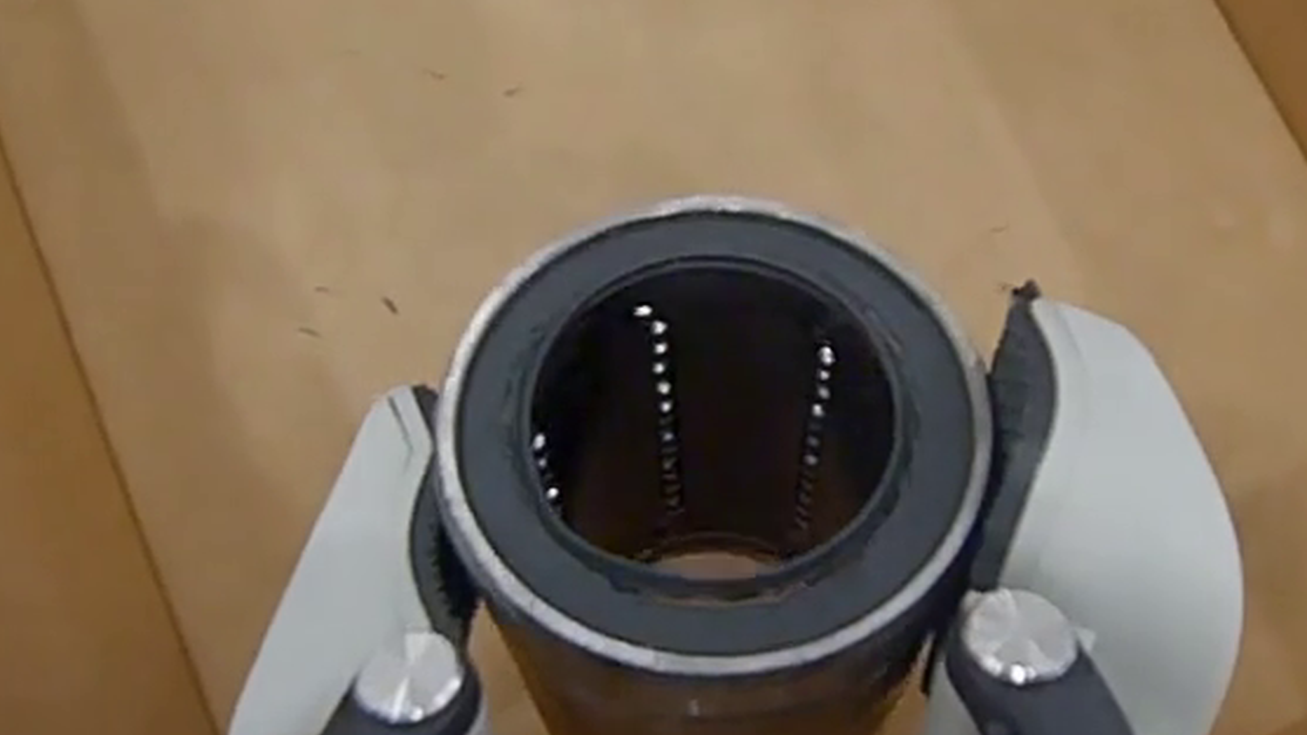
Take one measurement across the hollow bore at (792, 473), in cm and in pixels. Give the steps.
Physical span ≈ 5.0 cm
Opposite edges: (500, 622), (981, 378)
Apparent span = √((981 - 500)² + (622 - 378)²) = 539 px
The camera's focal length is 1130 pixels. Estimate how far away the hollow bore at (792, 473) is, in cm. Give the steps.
Depth = focal length · physical span / apparent span = 1130 · 5.0 / 539 = 10.5 cm
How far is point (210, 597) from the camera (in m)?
0.176
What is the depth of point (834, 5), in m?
0.193
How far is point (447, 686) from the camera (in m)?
0.088
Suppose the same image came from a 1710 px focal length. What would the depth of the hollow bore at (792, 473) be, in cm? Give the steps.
Depth = focal length · physical span / apparent span = 1710 · 5.0 / 539 = 15.9 cm
